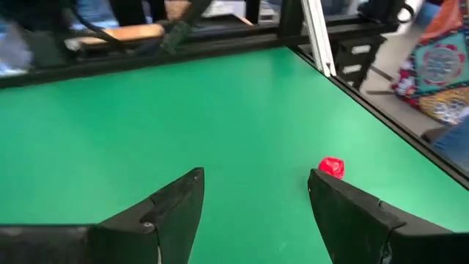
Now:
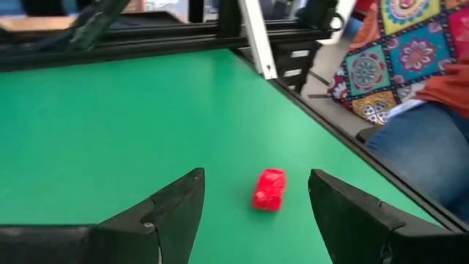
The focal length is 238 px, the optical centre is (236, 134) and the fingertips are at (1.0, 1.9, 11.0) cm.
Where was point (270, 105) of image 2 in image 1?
[328, 101]
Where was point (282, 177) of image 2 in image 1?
[340, 165]
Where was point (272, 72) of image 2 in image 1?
[331, 69]
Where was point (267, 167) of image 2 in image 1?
[325, 156]
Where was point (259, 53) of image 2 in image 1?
[318, 51]
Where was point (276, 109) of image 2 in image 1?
[334, 106]
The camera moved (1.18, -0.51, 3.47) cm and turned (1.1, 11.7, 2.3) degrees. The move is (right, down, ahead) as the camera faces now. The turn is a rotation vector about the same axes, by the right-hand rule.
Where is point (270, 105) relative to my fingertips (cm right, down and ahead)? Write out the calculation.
Same point in image 1: (328, 101)
Lens distortion: small
Corrected for the turn = (328, 101) rotated by (-1.1, -11.7, -2.3) degrees = (274, 105)
Parallax in x = 274 − 270 = 4 px, too small to triangulate
Depth by eye ≈ 29.9 cm
Right of the camera = (x − centre x) × depth ÷ focal length = (270 − 236) × 29.9 ÷ 238 = 4.3 cm
Down from the camera = (y − centre y) × depth ÷ focal length = (105 − 134) × 29.9 ÷ 238 = -3.6 cm
Offset = (right, down, depth) − fingertips = (4.3, -3.6, 29.9) − (1.0, 1.9, 11.0) = (3.3, -5.5, 18.9) cm
Between the fingers? no
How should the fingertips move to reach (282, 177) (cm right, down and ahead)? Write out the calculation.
Same point in image 1: (340, 165)
Lens distortion: small
Corrected for the turn = (340, 165) rotated by (-1.1, -11.7, -2.3) degrees = (288, 165)
Parallax in y = 165 − 177 = -12 px
Pixels from centre = 165 − 134 = 31 px
Depth = (focal length × move down − pixels from centre × move ahead) ÷ parallax = (238 × (-0.51) − 31 × 3.47) ÷ (-12) = (-121.38 − 107.57) ÷ (-12) = -228.95 ÷ (-12) = 19.1 cm
Right of the camera = (x − centre x) × depth ÷ focal length = (282 − 236) × 19.1 ÷ 238 = 3.7 cm
Down from the camera = (y − centre y) × depth ÷ focal length = (177 − 134) × 19.1 ÷ 238 = 3.5 cm
Offset = (right, down, depth) − fingertips = (3.7, 3.5, 19.1) − (1.0, 1.9, 11.0) = (2.7, 1.6, 8.1) cm
Between the fingers? no
